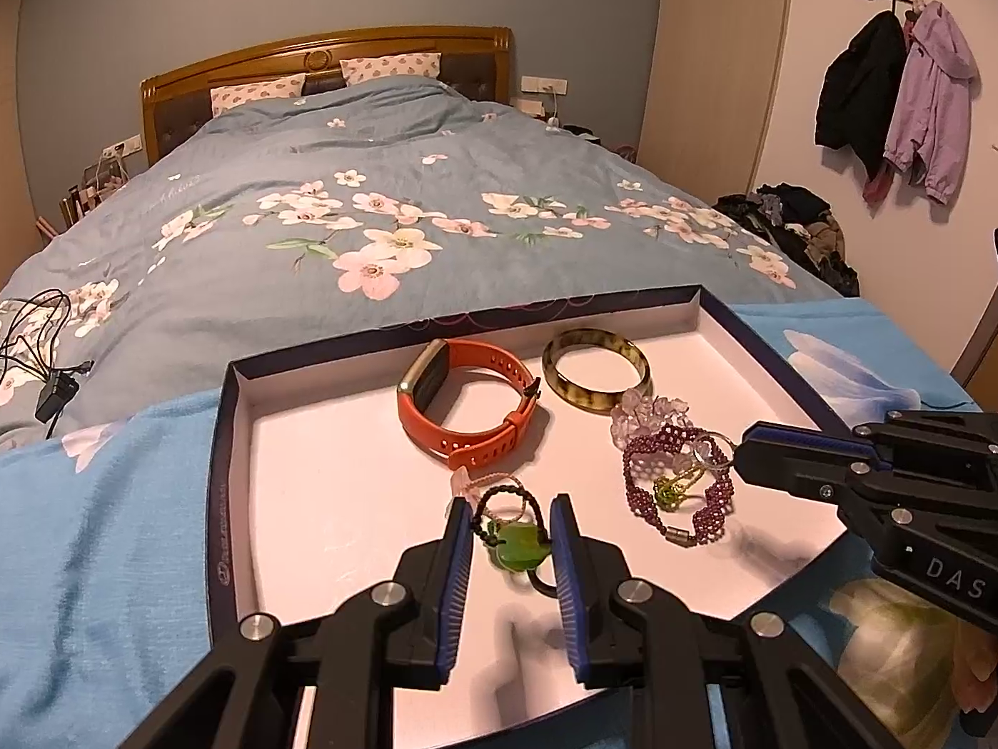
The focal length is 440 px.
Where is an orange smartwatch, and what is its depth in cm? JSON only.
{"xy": [475, 450], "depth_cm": 18.2}
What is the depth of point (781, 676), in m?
0.051
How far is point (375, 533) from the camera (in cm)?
16.7
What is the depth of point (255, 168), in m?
0.689
